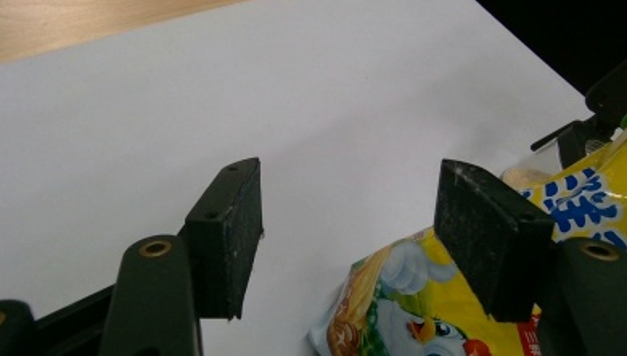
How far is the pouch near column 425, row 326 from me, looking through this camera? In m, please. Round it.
Depth: 0.14 meters.
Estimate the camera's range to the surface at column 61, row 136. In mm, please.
Roughly 214 millimeters.
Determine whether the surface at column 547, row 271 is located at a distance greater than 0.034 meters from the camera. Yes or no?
yes
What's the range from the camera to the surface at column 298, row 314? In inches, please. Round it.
Somewhere near 8 inches.
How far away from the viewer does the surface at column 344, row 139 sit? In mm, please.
I'd say 298 millimeters.
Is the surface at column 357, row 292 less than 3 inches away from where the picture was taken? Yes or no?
no
